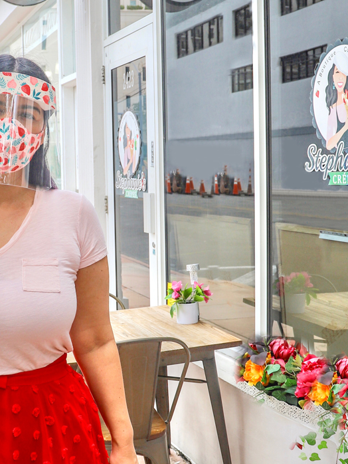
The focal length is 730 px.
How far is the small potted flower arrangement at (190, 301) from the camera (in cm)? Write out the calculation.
Edges: (164, 297), (210, 297)
Physical size ≈ 24.8 cm
Size in pixels = 210 - 164 = 46 px
Distance from the camera = focal length * physical size / size in pixels = 730 * 24.8 / 46 = 393.6 cm
